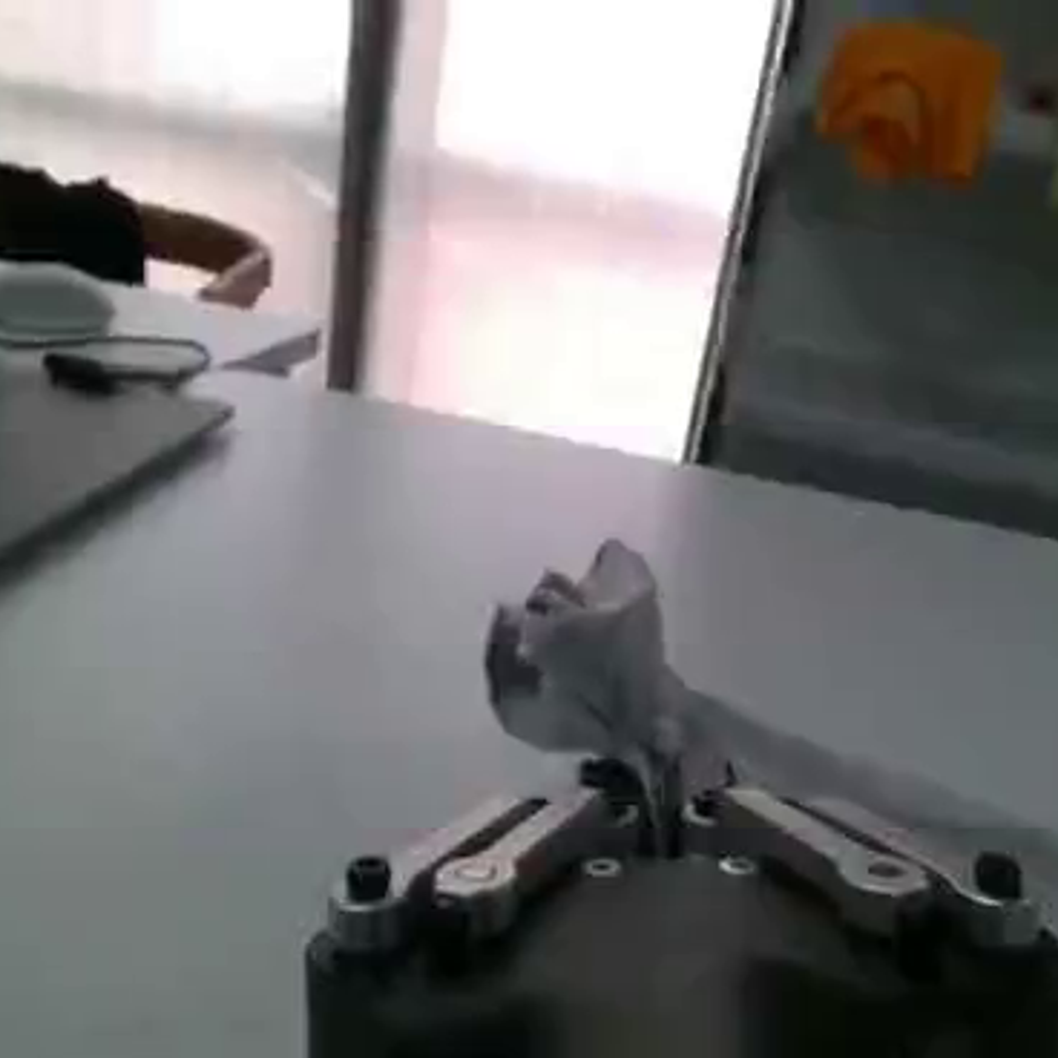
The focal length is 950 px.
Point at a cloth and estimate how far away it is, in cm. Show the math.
Pixel: (915, 76)
Edge pixels: (825, 87), (991, 120)
Apparent size = sqrt((991 - 825)^2 + (120 - 87)^2) = 169 px
Real size: about 18.1 cm
Depth = focal length * real size / apparent size = 950 * 18.1 / 169 = 101.7 cm
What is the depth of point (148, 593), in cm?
35.3
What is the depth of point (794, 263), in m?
1.44
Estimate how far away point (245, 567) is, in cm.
38.6
